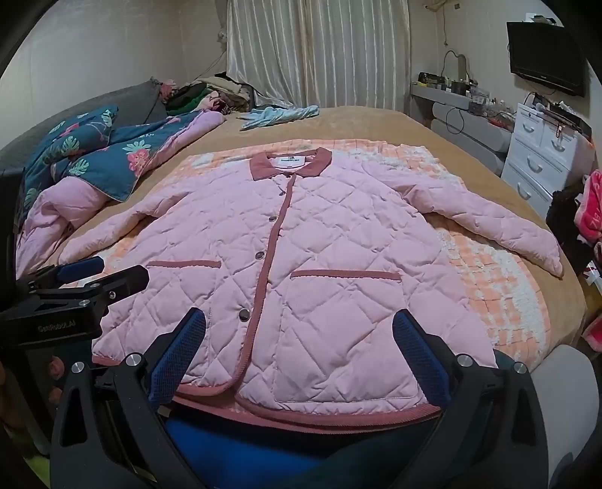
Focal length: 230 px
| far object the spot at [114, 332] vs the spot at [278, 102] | The spot at [278, 102] |
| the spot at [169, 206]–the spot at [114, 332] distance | 32 centimetres |
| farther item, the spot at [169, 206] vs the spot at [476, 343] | The spot at [169, 206] |
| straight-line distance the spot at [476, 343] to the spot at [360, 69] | 290 centimetres |
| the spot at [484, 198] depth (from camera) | 45 centimetres |
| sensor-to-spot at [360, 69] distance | 202 centimetres |
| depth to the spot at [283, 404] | 17 centimetres |
